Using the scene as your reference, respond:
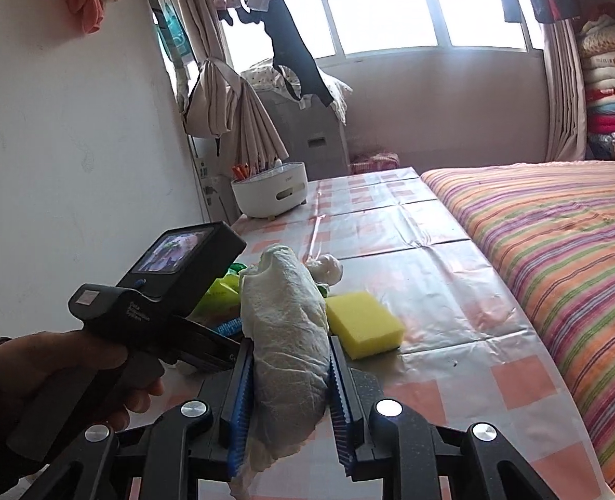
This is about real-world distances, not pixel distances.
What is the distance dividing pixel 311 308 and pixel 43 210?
59.2cm

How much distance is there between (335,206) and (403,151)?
1.487 meters

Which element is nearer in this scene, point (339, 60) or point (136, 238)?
point (136, 238)

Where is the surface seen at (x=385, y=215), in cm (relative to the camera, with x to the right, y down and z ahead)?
(17.1, -7.6, 68.8)

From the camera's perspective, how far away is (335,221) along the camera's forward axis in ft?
2.368

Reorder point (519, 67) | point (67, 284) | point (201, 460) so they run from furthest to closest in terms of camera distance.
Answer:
point (519, 67)
point (67, 284)
point (201, 460)

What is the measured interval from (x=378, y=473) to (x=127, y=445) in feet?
0.211

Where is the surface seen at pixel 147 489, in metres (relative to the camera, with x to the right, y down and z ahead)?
(-0.031, 0.047, 0.044)

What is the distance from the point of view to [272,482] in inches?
7.81

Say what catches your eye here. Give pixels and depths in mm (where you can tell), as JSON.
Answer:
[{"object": "crumpled white tissue wad", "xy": [285, 340], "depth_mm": 106}, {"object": "striped bed", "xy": [597, 252]}, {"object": "white holder", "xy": [269, 191], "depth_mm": 813}]

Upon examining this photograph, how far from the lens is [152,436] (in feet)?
0.196

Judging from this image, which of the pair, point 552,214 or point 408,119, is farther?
point 408,119

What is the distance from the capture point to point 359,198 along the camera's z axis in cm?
86.1

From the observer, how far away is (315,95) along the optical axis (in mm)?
1360

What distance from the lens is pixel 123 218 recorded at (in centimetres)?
68.3

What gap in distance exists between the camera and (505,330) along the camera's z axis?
293 mm

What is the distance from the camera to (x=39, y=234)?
424 millimetres

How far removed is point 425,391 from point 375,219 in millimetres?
469
